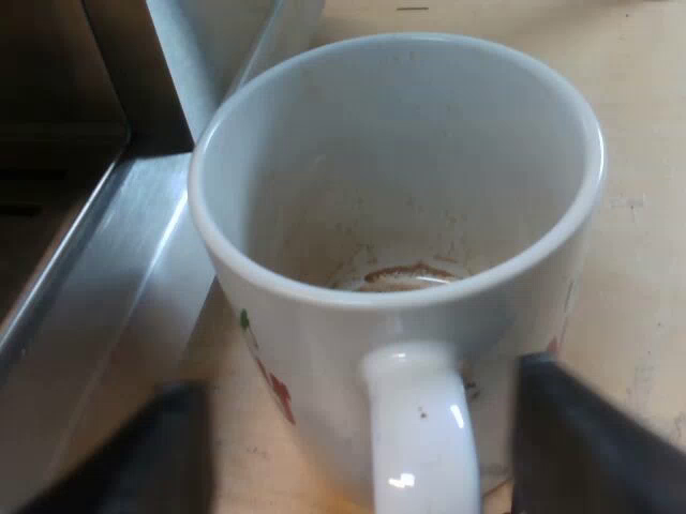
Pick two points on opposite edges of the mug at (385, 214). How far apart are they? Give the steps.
True size ≈ 10.9 cm
Endpoints: (318, 458), (435, 35)
Size in the image = √((435 - 318)² + (458 - 35)²) = 439 px
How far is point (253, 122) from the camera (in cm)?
15.2
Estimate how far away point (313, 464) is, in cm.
18.6
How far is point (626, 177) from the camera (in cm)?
25.4
